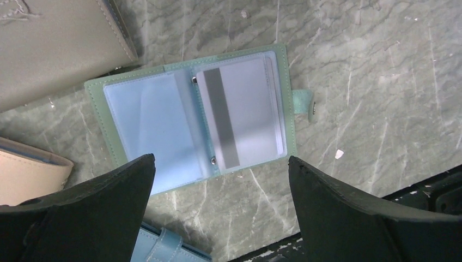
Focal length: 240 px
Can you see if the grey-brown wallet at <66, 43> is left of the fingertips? Yep.
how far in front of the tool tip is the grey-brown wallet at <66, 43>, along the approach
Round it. 6 centimetres.
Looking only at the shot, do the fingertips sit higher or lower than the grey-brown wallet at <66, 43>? Lower.
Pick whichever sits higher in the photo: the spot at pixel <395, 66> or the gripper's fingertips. The spot at pixel <395, 66>.
